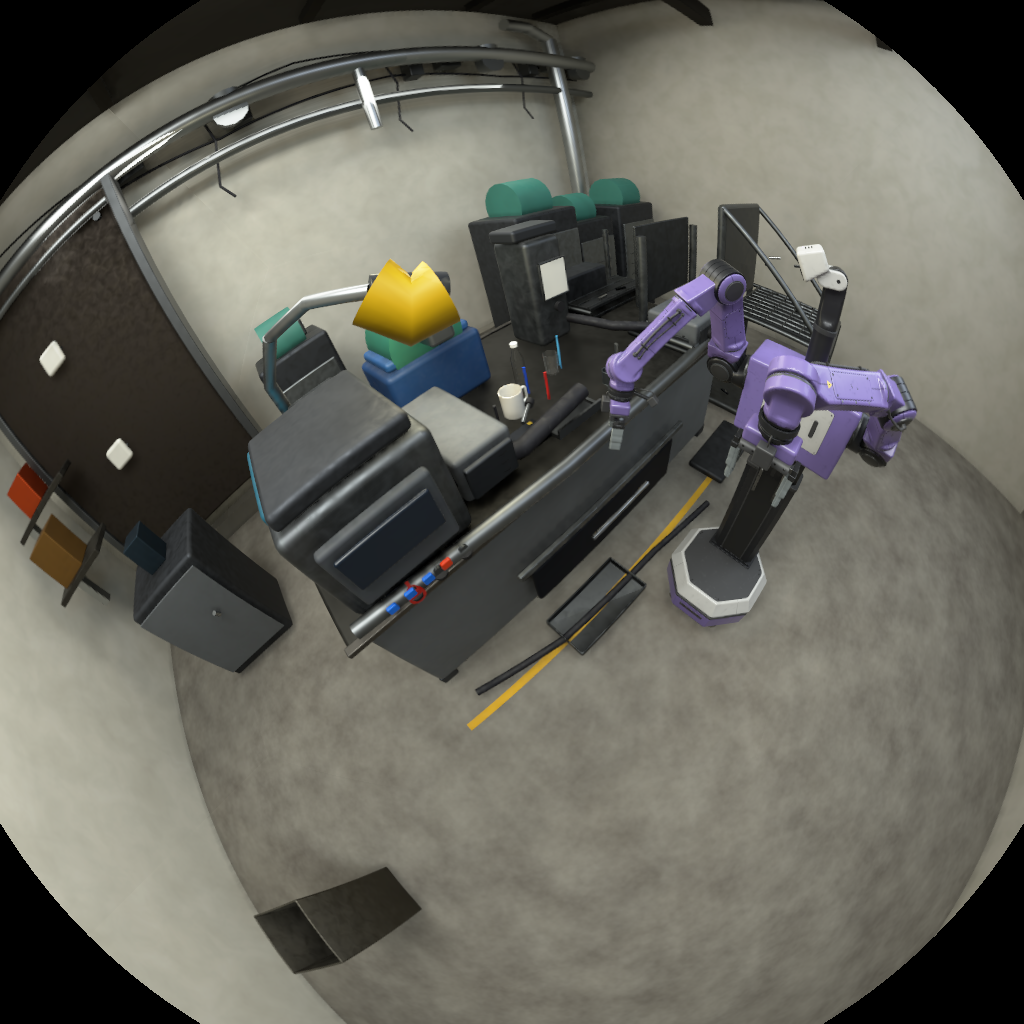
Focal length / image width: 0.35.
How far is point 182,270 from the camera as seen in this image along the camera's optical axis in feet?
4.720

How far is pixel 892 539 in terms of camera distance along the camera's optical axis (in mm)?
1491

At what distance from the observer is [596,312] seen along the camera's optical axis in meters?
1.948

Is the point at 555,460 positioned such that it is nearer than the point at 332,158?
Yes

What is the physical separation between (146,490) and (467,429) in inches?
103.29

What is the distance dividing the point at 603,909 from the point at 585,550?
1829 millimetres

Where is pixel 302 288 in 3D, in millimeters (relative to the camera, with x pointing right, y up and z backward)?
(-1743, 1860, -2248)

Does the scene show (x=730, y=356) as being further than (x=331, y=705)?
No

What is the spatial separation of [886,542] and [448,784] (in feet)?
10.042

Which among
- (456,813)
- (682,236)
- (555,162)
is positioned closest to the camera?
(456,813)

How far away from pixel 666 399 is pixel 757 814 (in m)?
2.107

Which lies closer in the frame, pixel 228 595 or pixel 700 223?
pixel 228 595

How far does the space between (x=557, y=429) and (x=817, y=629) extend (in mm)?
1768

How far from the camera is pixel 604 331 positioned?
1.836m

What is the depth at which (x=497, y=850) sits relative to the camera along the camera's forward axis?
113.9cm

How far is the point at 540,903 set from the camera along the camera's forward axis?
93.1 centimetres

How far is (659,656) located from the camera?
5.164ft

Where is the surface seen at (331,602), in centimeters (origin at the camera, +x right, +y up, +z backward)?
(-62.6, -31.4, -111.9)

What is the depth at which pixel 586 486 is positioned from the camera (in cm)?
154.0

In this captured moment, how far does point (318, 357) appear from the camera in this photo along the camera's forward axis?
2043 millimetres

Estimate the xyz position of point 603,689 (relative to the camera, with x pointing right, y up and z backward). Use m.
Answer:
(0.436, -0.846, -1.542)

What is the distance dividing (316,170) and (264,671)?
382.1cm

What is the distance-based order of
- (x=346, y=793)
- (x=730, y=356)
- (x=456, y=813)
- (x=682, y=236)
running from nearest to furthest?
1. (x=730, y=356)
2. (x=456, y=813)
3. (x=346, y=793)
4. (x=682, y=236)
